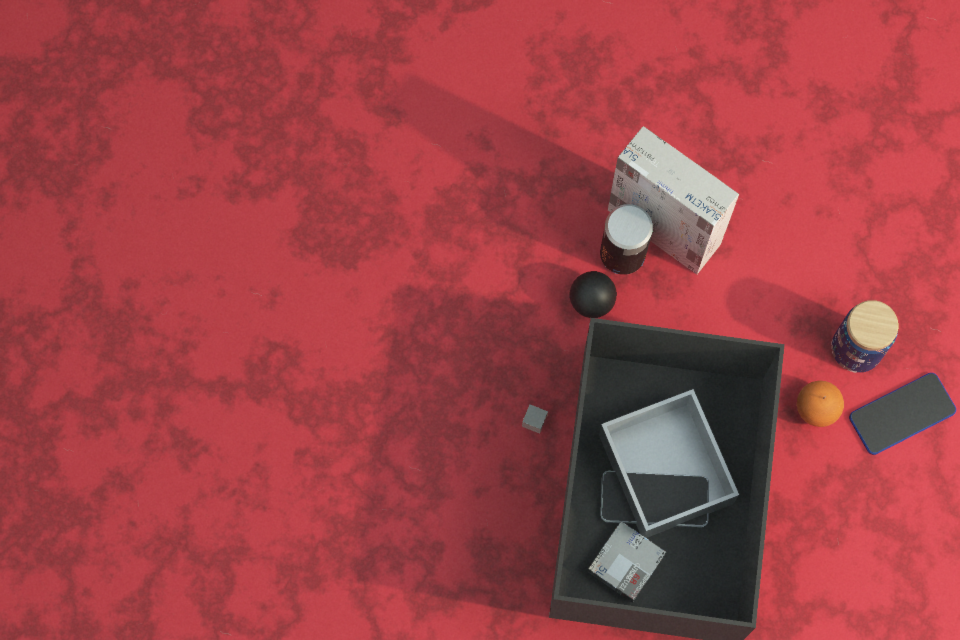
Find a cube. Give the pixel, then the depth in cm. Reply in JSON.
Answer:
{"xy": [534, 419], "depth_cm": 273.8}

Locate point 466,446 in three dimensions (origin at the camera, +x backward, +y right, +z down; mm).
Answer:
(-2755, -19, 177)

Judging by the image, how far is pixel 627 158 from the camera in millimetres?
2652

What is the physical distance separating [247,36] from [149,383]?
54.7 cm

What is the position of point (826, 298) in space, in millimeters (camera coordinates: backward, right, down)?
(-2818, 495, -31)

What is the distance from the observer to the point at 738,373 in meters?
2.77

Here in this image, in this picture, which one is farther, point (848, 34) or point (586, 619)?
point (848, 34)

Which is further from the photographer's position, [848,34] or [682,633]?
[848,34]

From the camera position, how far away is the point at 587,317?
2.79 meters

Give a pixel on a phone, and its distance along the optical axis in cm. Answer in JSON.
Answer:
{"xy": [902, 413], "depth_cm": 276.1}

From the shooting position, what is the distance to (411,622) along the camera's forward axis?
8.808ft

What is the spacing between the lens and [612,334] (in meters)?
2.67

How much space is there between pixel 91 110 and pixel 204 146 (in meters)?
0.18

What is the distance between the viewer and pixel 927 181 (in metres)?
2.87

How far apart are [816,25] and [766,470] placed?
0.74 metres

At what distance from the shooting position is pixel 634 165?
2.65 metres

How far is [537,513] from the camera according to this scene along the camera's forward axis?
2.73 meters

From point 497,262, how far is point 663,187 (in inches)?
12.10
